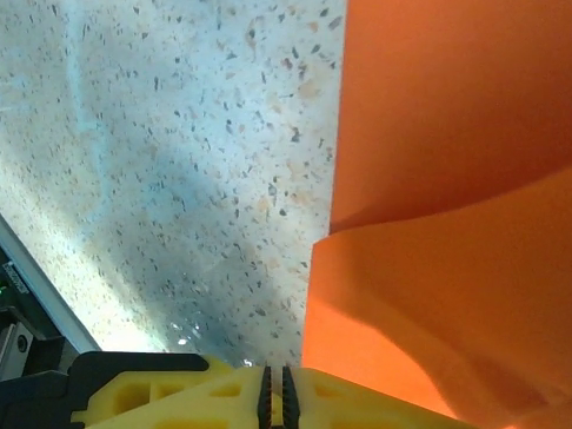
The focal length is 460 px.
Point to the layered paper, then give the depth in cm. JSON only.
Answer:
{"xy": [457, 224], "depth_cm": 8.3}

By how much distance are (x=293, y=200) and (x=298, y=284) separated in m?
0.024

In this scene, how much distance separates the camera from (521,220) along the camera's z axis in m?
0.075

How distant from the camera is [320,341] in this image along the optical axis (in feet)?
0.397

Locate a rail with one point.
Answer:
[0,231]

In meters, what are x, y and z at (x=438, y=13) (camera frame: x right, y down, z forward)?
(0.025, -0.032, 0.075)

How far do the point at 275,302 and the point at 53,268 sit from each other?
0.738 feet

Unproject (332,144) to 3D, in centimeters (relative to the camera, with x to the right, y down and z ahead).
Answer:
(1.0, -1.5, 10.0)

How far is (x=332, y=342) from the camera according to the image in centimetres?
11.8

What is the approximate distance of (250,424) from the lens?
6.5 centimetres

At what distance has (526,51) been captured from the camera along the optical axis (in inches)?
2.67

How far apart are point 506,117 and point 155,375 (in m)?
0.113

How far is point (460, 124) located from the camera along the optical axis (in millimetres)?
77

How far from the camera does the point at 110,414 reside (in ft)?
0.401

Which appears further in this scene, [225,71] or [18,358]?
[18,358]

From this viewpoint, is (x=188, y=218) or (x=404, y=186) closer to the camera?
(x=404, y=186)

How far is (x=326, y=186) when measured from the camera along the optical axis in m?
0.105

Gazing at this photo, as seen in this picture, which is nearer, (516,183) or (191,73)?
(516,183)

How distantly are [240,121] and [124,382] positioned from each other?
0.080m
